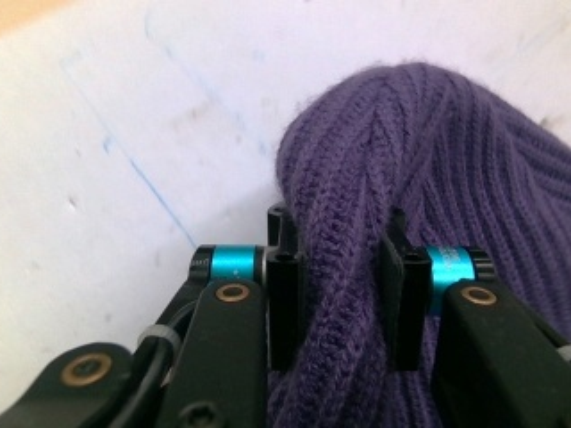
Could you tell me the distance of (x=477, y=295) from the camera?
0.073 m

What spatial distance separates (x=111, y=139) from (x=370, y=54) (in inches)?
5.87

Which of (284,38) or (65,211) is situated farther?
(284,38)

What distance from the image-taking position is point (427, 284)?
7.8cm

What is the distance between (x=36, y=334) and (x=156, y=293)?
51 millimetres

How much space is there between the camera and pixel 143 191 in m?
0.188

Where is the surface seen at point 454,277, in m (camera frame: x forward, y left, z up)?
(0.080, -0.035, -0.013)

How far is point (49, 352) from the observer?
6.24 inches

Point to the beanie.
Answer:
(416, 179)

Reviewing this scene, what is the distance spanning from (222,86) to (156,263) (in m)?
0.103

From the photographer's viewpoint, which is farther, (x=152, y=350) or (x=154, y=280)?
(x=154, y=280)

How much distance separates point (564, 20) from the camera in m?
0.224

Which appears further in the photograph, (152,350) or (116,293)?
(116,293)

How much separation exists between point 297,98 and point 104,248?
0.121 m

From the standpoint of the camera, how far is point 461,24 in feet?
0.744

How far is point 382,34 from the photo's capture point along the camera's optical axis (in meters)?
0.226

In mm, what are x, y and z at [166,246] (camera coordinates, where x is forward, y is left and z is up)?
(175, 53, -15)

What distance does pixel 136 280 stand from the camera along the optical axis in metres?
0.169
